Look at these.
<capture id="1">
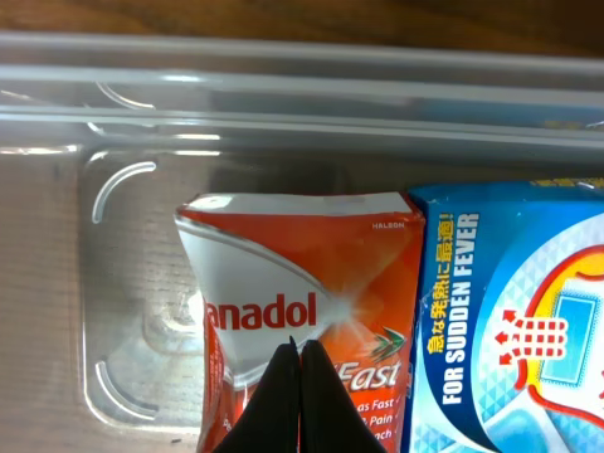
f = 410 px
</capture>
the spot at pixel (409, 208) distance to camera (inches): 4.7
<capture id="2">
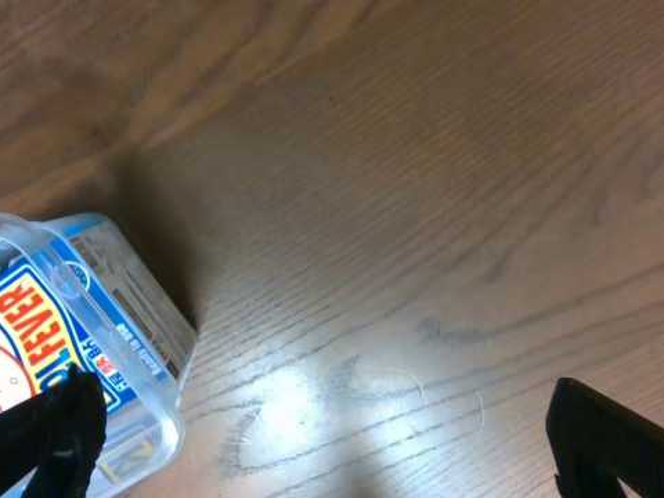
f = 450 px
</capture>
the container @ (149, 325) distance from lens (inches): 9.1
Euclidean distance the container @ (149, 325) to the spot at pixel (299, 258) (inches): 3.9
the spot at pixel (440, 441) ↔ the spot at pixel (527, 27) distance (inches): 11.0
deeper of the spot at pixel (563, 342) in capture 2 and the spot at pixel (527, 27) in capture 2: spot at pixel (563, 342) in capture 2
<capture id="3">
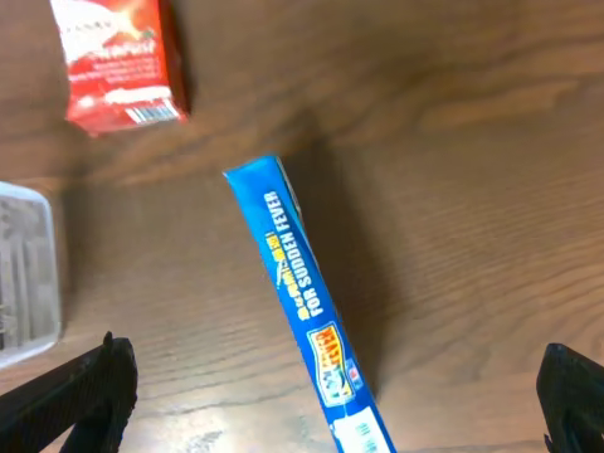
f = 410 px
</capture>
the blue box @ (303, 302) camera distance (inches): 7.3
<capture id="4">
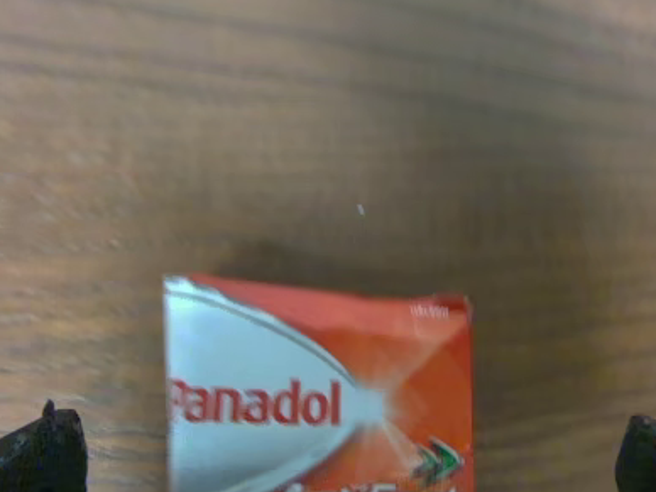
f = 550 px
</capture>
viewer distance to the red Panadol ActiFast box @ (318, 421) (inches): 4.4
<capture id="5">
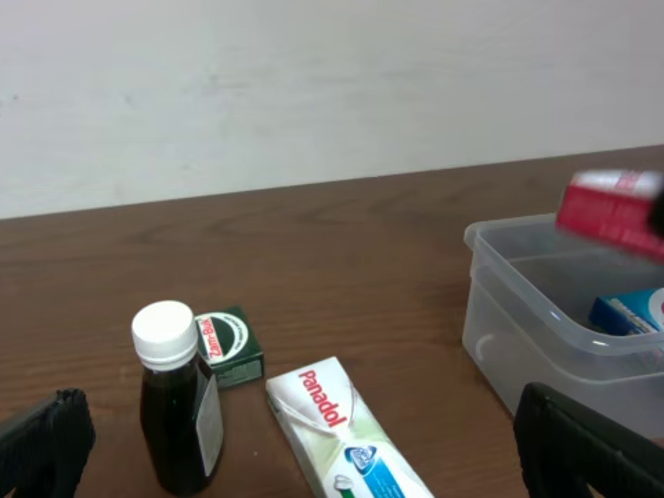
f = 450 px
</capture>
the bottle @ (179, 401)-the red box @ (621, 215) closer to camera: bottle
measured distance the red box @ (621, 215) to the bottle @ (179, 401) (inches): 9.8
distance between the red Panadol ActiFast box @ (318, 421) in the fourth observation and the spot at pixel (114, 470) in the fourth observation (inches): 2.4
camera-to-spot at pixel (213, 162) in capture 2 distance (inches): 10.6
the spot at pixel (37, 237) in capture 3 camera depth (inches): 11.1
